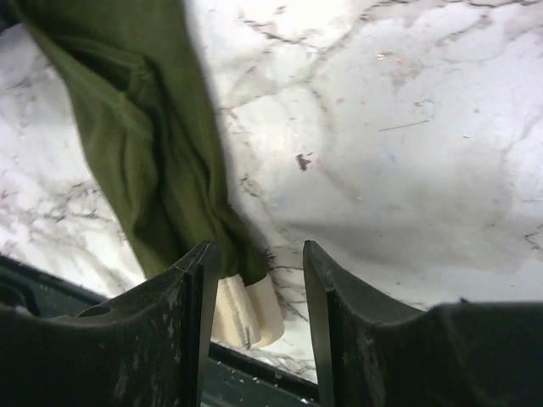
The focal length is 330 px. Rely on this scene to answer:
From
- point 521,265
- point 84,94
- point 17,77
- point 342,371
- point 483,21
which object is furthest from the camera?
point 17,77

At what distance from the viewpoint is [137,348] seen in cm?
6.2

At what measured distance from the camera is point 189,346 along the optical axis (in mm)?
97

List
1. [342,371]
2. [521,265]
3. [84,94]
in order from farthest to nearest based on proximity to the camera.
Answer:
[84,94] → [521,265] → [342,371]

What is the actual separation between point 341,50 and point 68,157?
198 millimetres

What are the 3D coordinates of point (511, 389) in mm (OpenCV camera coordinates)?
(20, 16, 28)

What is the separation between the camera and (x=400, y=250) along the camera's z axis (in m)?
0.145

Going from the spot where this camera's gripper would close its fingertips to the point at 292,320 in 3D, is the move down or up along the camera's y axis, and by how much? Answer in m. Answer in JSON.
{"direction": "down", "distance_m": 0.047}

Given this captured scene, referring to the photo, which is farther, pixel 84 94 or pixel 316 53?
pixel 84 94

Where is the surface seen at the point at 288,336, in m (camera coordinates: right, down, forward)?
(0.009, 0.078, 0.197)

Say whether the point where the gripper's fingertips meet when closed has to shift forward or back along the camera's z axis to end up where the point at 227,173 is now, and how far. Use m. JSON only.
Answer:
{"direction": "forward", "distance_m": 0.022}

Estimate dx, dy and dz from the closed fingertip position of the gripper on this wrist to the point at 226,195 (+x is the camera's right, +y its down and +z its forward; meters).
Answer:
(-0.019, -0.025, 0.023)

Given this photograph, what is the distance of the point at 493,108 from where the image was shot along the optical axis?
110 mm

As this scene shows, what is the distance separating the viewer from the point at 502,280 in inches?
5.11

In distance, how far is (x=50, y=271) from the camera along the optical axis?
31.1 cm

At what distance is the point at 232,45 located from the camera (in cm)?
14.3

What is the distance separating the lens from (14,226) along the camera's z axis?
308 mm

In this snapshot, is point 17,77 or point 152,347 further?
point 17,77

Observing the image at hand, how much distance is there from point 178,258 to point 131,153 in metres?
0.057

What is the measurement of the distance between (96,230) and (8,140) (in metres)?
0.100

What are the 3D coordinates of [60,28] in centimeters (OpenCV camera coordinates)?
(-10.8, -9.0, 16.6)

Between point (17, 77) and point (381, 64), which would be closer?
point (381, 64)

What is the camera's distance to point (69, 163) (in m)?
0.230

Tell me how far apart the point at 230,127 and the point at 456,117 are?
0.096 metres

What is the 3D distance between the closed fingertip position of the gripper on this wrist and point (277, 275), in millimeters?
40

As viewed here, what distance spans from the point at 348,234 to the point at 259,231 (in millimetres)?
48

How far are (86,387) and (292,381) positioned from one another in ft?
0.629
